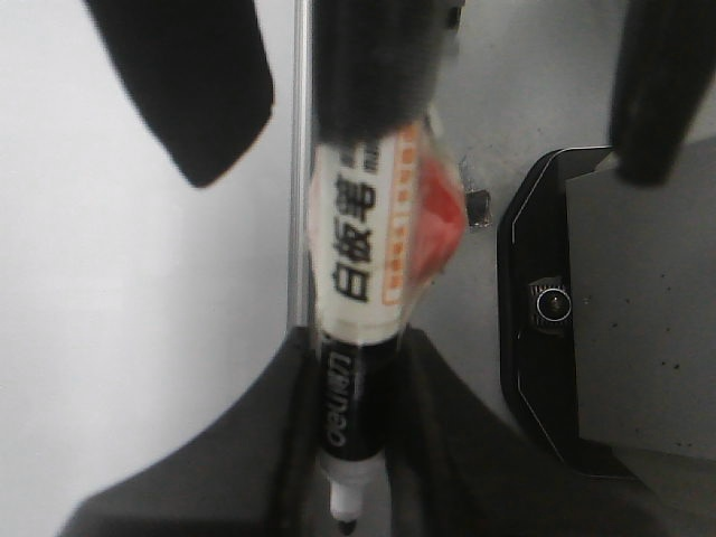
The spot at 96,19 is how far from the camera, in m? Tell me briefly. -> The z-distance from the camera to the spot at 96,19 is 0.070 metres.
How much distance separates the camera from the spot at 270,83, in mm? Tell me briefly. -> In this image, the depth of the spot at 270,83 is roughly 88 millimetres.
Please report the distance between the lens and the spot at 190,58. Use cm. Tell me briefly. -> The range from the camera to the spot at 190,58 is 7.2 centimetres.
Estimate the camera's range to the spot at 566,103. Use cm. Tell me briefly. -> Along the camera's viewing axis, the spot at 566,103 is 103.4 centimetres out.
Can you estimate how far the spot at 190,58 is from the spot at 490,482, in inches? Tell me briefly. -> The distance of the spot at 490,482 from the spot at 190,58 is about 2.5 inches.
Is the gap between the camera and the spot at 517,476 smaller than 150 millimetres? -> yes
